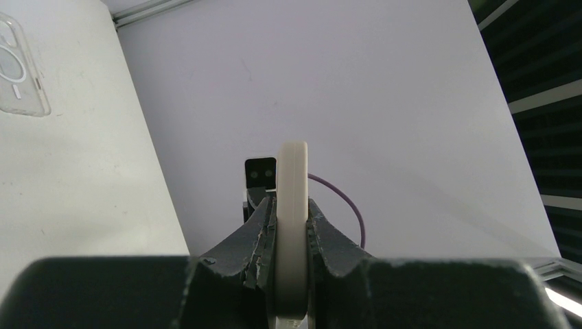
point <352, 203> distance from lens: 788 mm.
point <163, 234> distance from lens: 665 mm.
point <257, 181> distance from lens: 384 mm.
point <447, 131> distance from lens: 800 mm.
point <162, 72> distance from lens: 799 mm.
